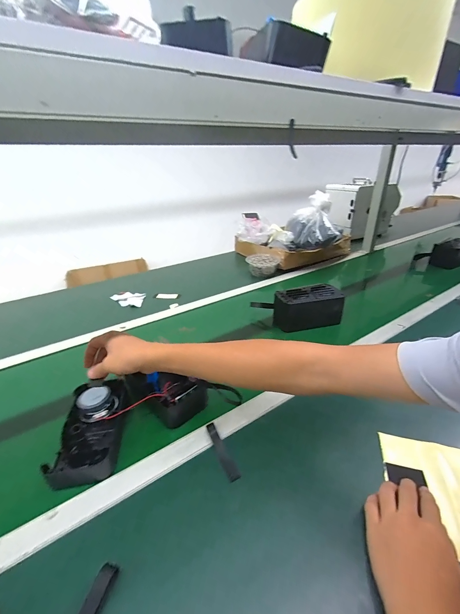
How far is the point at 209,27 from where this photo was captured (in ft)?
1.05

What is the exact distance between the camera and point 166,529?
1.114ft

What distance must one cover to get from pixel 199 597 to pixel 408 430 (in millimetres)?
375

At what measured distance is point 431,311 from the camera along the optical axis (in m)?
0.77

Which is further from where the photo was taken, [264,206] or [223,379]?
[264,206]

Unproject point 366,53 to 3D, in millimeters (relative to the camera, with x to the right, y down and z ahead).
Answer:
(344, -637, 680)

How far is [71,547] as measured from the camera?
12.96 inches

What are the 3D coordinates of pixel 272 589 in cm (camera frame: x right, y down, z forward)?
(4.6, 30.5, 29.2)

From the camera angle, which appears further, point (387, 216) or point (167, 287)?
point (387, 216)

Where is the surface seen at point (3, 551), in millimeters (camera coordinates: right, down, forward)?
(-273, 294, 325)

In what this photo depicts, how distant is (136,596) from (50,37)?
20.62 inches

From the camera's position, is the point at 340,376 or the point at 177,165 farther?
the point at 177,165

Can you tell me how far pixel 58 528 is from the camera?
34.4 centimetres

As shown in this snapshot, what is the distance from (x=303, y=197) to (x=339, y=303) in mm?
2069

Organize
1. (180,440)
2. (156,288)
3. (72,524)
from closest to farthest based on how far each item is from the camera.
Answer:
1. (72,524)
2. (180,440)
3. (156,288)

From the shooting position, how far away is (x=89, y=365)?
0.46m

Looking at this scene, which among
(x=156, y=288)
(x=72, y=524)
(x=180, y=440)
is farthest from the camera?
(x=156, y=288)

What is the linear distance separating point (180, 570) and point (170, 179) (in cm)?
217.1

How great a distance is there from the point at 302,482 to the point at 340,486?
0.172 feet

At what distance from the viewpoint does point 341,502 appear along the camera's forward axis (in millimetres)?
369

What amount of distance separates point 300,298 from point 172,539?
1.781 feet

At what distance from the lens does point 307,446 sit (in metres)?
0.44

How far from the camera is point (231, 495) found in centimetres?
37.4
